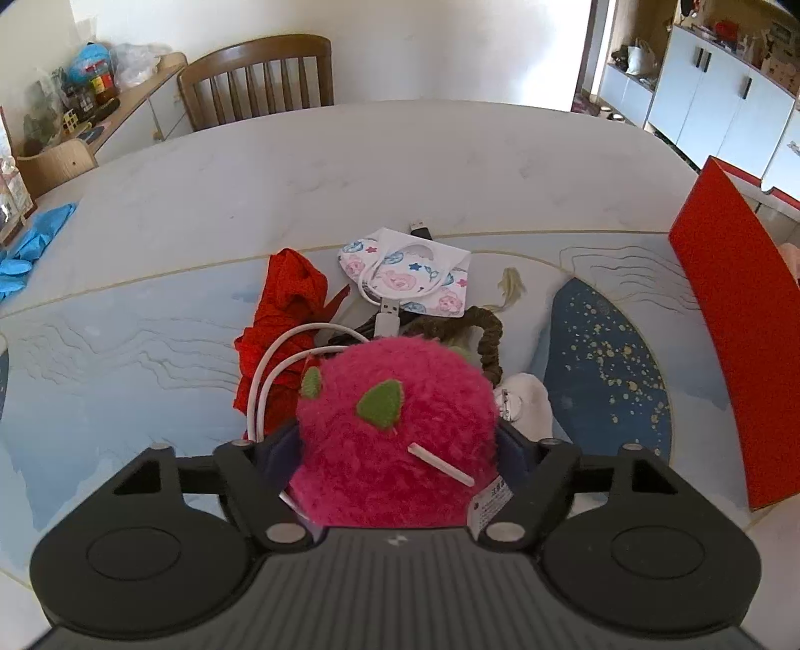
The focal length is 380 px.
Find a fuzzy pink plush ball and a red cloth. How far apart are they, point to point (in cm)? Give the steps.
Fuzzy pink plush ball: at (400, 390), depth ~ 12.6 cm
Red cloth: at (285, 305), depth ~ 21.1 cm
Offset in the image plane ~ 7.5 cm
Depth offset = 21.1 - 12.6 = 8.5 cm
Total distance = sqrt(offset in the image plane**2 + depth offset**2) = sqrt(7.5**2 + 8.5**2) = 11.3 cm
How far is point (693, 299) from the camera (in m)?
0.264
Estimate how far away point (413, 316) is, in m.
0.246
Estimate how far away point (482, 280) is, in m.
0.273
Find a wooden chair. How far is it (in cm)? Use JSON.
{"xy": [280, 50], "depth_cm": 75.6}
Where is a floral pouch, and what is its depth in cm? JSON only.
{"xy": [410, 273], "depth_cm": 26.3}
